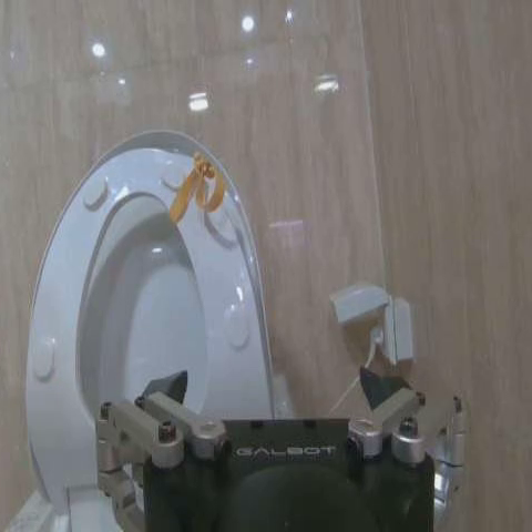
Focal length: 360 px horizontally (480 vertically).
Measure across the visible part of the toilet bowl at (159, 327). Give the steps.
Actual size: about 36.9 cm
Edge pixels: (29, 340), (264, 318)
Size in pixels = sqrt((264 - 29)^2 + (340 - 318)^2) = 236 px
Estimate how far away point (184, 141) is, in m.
0.654
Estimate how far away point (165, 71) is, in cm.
91.2
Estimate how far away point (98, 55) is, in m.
0.910
